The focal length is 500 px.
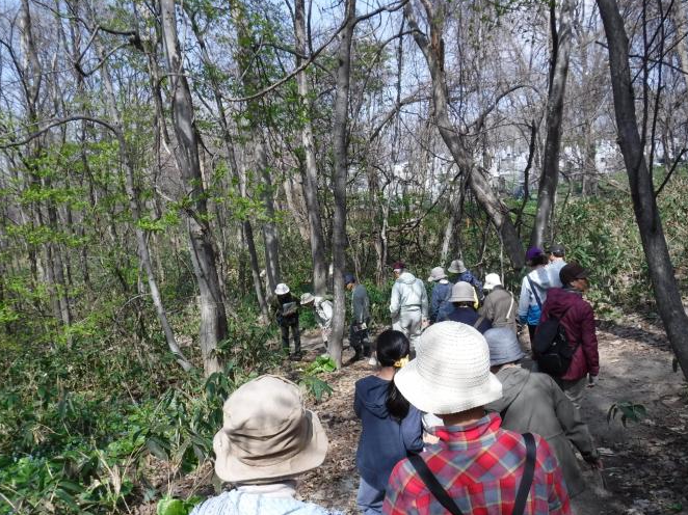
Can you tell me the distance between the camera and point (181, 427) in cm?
451

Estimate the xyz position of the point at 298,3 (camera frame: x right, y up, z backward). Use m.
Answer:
(-1.03, 5.78, -11.41)

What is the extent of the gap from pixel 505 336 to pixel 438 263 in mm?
10200

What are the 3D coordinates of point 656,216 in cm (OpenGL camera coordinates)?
(197, 26, -315)

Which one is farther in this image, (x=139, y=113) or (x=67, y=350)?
(x=139, y=113)

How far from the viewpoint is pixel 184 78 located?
7127 millimetres

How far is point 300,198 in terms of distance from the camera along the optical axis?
17.8m

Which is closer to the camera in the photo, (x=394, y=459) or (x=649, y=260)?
(x=394, y=459)

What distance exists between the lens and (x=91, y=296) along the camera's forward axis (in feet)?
34.7

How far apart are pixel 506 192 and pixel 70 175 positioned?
973 centimetres

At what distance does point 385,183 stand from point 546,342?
31.5 ft

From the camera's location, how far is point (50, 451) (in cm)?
637

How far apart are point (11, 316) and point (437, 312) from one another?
7325 millimetres

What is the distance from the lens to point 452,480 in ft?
5.04

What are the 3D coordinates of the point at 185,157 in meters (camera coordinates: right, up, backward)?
(-2.25, 1.43, -7.15)

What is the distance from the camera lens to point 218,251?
12004mm

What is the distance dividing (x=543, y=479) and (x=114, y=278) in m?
9.91

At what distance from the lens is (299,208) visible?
17653 millimetres

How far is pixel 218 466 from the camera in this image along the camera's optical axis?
1.45m

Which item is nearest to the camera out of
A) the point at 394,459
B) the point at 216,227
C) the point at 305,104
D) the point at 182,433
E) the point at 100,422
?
the point at 394,459

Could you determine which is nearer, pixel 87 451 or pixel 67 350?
pixel 87 451

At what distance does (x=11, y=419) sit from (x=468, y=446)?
24.9ft

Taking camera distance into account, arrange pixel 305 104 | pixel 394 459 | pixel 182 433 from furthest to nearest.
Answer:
1. pixel 305 104
2. pixel 182 433
3. pixel 394 459
